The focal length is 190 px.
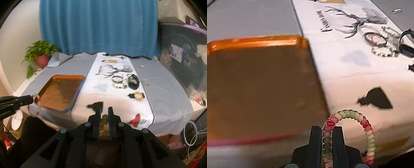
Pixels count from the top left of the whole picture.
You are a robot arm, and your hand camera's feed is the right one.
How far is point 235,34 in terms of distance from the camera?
0.447m

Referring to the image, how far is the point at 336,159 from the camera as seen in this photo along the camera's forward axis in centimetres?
8.6

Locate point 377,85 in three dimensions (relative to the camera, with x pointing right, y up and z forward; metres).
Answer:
(0.133, -0.003, 0.358)

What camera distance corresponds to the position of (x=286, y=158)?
0.299 meters

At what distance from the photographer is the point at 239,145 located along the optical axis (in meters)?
0.257

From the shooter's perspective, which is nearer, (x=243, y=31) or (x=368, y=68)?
(x=368, y=68)

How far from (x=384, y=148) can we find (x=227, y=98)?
0.344 m

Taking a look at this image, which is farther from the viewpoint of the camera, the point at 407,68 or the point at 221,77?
the point at 407,68

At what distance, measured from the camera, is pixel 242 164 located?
0.290 m

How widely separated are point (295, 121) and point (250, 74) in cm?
13.8

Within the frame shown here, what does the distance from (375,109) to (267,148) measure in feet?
0.645

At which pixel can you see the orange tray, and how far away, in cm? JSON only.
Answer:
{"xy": [255, 86], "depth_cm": 33.7}

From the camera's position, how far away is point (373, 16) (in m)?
0.575

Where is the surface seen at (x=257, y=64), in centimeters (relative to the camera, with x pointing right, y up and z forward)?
(-11.0, 4.1, 37.8)

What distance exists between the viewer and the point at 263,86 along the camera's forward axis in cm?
33.8

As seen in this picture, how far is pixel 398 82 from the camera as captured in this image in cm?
36.9

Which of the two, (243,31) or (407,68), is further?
(243,31)

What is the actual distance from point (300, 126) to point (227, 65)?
8.20 inches
